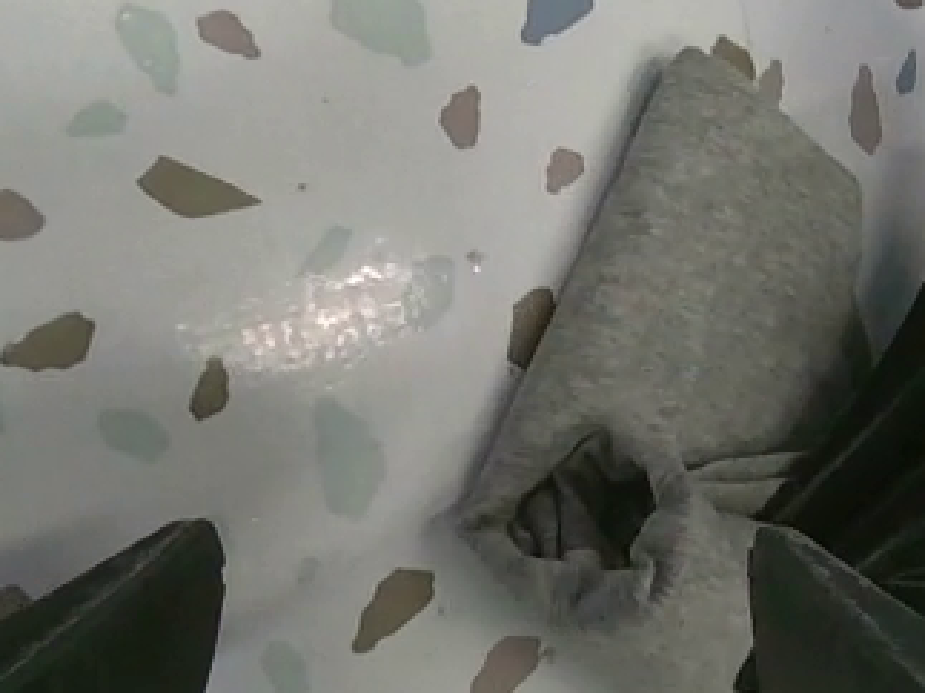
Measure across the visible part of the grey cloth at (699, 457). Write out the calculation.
True span ≈ 12.1 cm
Endpoints: (602, 671), (835, 160)
Span in the image = √((835 - 602)² + (671 - 160)²) = 562 px
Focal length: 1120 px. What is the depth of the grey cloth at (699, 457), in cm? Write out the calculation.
Depth = focal length · true span / span in the image = 1120 · 12.1 / 562 = 24.1 cm
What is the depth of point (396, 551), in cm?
20.1
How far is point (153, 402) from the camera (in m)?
0.171
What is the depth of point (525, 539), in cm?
21.1
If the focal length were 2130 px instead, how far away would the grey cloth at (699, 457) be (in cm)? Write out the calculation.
Depth = focal length · true span / span in the image = 2130 · 12.1 / 562 = 45.9 cm
